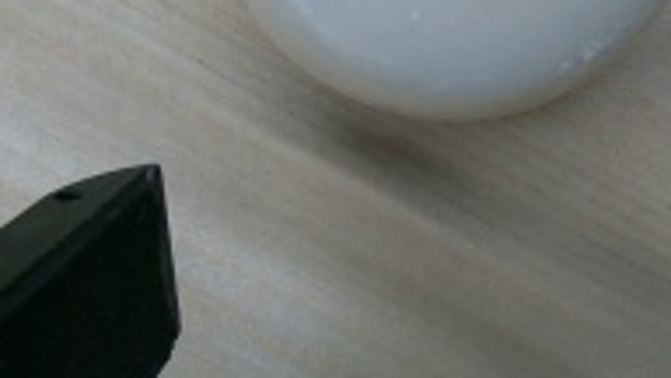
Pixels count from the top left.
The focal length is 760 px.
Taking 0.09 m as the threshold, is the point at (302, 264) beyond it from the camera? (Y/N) Y.
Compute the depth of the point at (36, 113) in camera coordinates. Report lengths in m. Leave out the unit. 0.140
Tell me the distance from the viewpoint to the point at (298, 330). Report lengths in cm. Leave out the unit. 13.8
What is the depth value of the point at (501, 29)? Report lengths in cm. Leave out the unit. 9.1
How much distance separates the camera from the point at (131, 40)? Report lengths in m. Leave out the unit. 0.136
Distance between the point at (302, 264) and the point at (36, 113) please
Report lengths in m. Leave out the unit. 0.052
